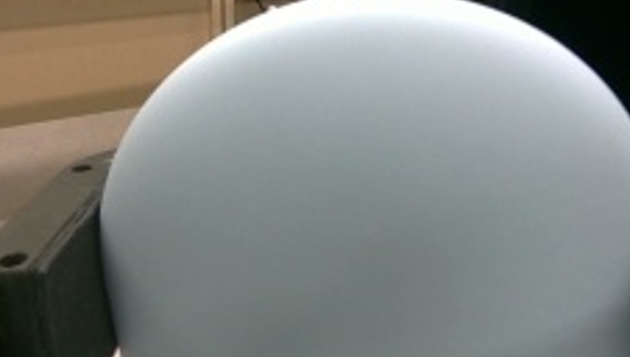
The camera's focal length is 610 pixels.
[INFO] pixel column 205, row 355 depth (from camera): 3.0 inches
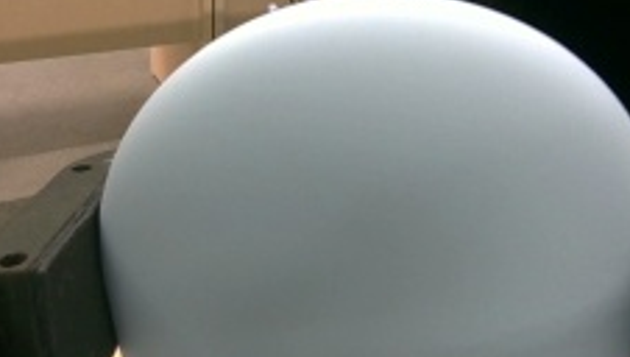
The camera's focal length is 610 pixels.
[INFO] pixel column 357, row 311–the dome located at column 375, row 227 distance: 0.4 inches
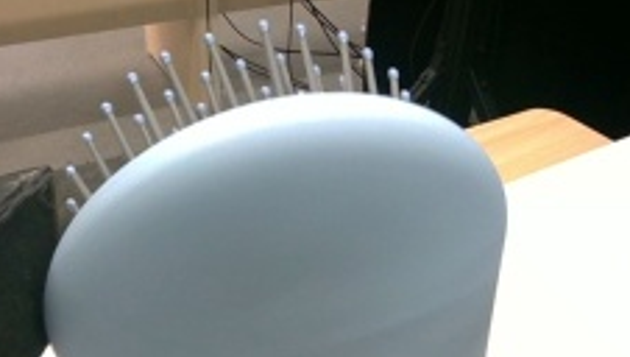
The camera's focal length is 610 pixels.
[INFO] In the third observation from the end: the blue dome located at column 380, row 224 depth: 2.8 inches
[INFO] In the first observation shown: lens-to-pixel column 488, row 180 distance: 2.8 inches
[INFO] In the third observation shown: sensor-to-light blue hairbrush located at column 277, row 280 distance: 3.1 inches
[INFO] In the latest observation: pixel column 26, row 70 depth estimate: 80.9 inches
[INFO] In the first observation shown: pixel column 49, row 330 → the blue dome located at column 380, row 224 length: 1.6 inches
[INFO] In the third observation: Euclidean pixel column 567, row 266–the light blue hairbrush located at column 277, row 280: 13.8 inches
